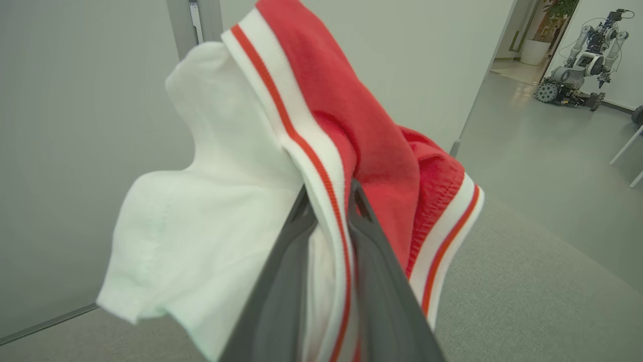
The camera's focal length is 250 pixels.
Guess how far the point at x=545, y=238 is from the lens. Reply in plain English.
0.483 m or so.
How far does the point at x=550, y=247 lie from the point of view of this shot? Reply in plain English.
About 0.462 m.
How far apart are the point at x=79, y=327 and the point at x=123, y=345 in real space, point to point? Reply in plain English.
About 0.070 m, straight-line.
How far from the point at x=69, y=257 is the point at x=174, y=27? Reply in plain English.
Straight line: 0.514 m.
Does the point at x=562, y=273 or the point at x=69, y=257 sit farther from the camera? Reply in plain English.
The point at x=69, y=257 is further.
Which of the point at x=79, y=327 and the point at x=174, y=27 is at the front, depth-wise? Reply in plain English.
It looks like the point at x=79, y=327 is nearer.
